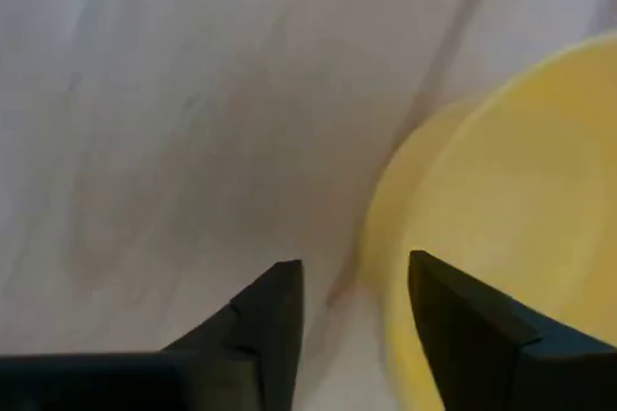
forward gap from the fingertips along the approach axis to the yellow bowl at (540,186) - 1.3 in
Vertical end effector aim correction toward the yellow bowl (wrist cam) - up
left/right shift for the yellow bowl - 2.7 in to the right
